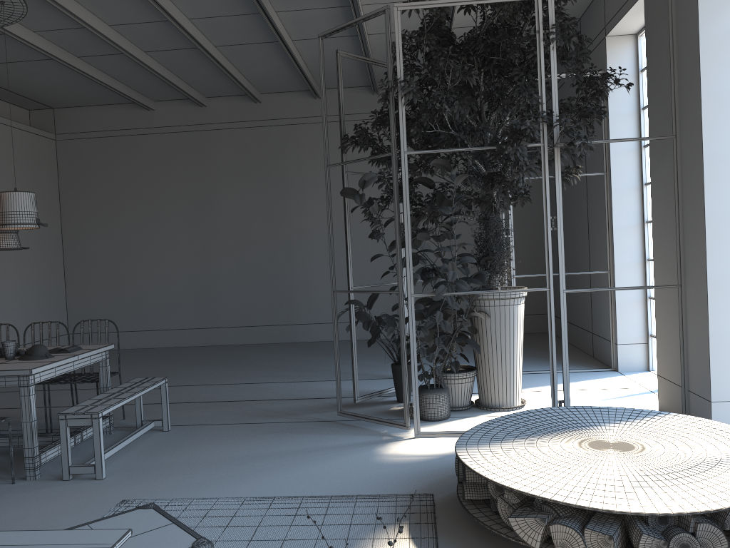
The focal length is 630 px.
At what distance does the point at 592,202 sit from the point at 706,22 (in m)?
3.60

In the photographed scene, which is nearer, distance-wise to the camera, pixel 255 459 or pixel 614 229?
pixel 255 459

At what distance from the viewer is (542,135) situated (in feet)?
16.0

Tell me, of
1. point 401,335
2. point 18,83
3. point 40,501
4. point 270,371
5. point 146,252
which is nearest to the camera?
point 40,501

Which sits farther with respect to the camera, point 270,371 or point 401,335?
point 270,371

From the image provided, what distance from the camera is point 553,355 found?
4.91 metres

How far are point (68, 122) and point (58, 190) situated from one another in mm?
1223

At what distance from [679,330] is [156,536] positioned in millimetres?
3995

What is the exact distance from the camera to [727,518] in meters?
2.65

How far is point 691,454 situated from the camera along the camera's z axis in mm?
3238

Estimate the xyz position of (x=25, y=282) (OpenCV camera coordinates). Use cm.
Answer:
(-545, 13, 1015)

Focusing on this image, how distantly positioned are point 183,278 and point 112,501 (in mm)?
7431

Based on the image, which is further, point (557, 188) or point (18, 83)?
point (18, 83)

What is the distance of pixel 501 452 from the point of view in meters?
3.44

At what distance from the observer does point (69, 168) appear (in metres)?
11.2

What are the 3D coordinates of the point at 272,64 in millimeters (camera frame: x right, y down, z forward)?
(-1358, -3078, 9301)

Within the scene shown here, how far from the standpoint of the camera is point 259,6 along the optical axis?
269 inches

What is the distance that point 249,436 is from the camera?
17.4ft

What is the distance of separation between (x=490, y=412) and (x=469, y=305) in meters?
1.03

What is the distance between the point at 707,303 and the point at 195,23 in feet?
20.6

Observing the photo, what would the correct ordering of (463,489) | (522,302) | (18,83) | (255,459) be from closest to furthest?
(463,489), (255,459), (522,302), (18,83)

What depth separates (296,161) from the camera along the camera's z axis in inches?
429

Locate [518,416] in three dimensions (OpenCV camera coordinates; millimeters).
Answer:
(1003, 929, 4128)
